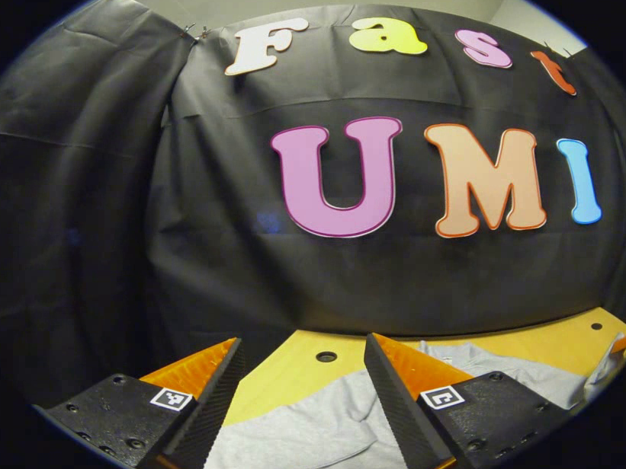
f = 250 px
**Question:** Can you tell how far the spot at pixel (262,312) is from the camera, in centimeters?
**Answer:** around 66.3 cm

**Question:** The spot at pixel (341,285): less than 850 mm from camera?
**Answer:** yes

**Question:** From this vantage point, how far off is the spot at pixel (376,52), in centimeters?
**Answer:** around 49.3 cm

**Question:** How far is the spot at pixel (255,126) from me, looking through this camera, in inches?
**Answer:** around 23.3 in

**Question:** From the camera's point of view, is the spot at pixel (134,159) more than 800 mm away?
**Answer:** no

